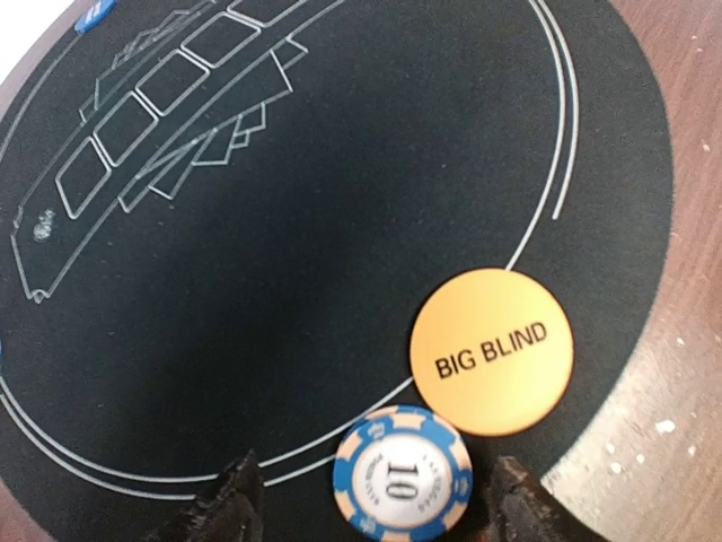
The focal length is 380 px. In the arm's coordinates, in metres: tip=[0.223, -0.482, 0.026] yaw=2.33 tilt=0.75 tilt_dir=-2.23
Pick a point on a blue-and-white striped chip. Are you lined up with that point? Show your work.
Blue-and-white striped chip: pixel (402, 468)
Where the gripper would land, going straight down: (377, 476)
Gap right in the image ≈ 0.007 m
Gap up in the image ≈ 0.003 m
Image right, in the arm's axes = (cos(yaw), sin(yaw)) = (cos(2.33), sin(2.33)) = (-0.688, 0.725)
Image up, in the arm's axes = (-sin(yaw), cos(yaw)) = (-0.725, -0.688)
Move = gap right × image right + gap up × image up = 0.007 × (-0.688, 0.725) + 0.003 × (-0.725, -0.688) = (-0.007, 0.003) m
New position = tip + move = (0.223, -0.482) + (-0.007, 0.003) = (0.216, -0.479) m
Length of the move = √((-0.007)² + 0.003²) = 0.008 m
Lined up (within 0.02 m)? 0.008 < 0.02, so yes
